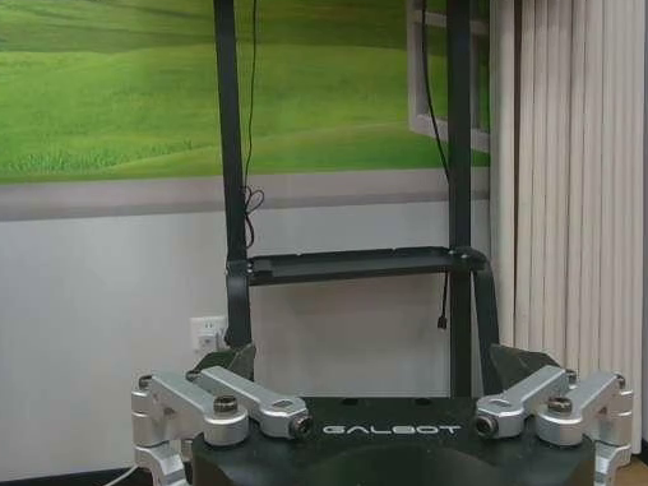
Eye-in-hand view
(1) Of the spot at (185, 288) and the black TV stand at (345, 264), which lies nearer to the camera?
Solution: Closer: the black TV stand at (345, 264)
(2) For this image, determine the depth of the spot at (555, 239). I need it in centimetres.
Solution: 115.2 cm or so.
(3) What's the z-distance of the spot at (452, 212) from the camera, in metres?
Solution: 1.164 m from the camera.
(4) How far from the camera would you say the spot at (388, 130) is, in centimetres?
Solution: It's roughly 121.9 cm from the lens.
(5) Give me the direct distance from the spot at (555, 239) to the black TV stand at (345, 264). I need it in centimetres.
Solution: About 52.6 cm, straight-line.
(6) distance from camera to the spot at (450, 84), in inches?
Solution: About 44.4 in from the camera.
